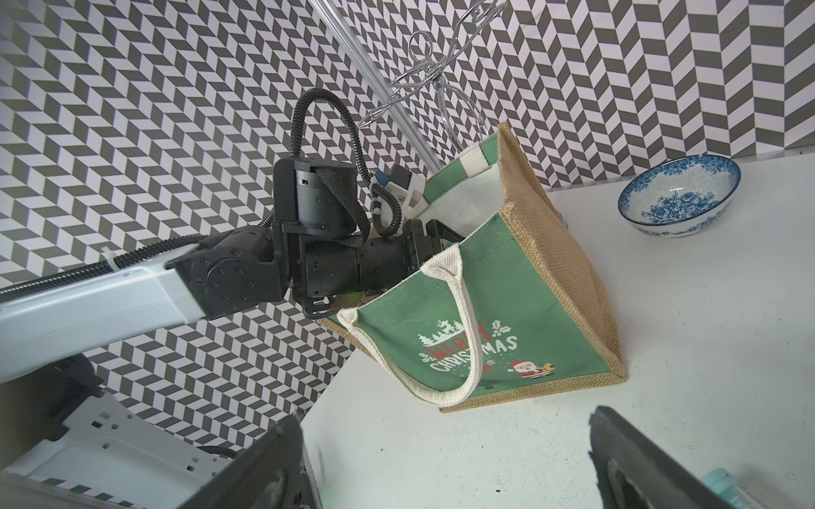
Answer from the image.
- Do you know how far the fingertips are from the canvas bag at (496, 327), in centimeters? A rough figure will do.
- Straight-line range from the fingertips to the canvas bag at (496, 327): 20 cm.
